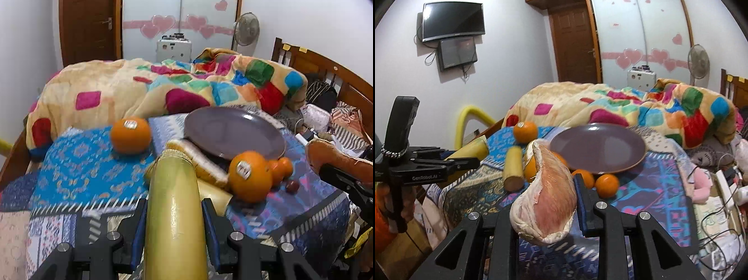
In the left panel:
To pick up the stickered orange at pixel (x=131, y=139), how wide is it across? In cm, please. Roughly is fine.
My estimate is 6 cm.

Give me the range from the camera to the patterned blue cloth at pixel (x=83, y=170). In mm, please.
Depth: 239 mm.

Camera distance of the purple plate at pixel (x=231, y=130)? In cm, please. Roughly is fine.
Close to 32 cm.

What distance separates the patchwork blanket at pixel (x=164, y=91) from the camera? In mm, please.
Somewhere near 504 mm.

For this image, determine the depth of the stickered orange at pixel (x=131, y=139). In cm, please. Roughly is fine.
Close to 24 cm.

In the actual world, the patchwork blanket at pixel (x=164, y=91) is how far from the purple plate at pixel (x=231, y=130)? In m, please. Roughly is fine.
~0.28 m

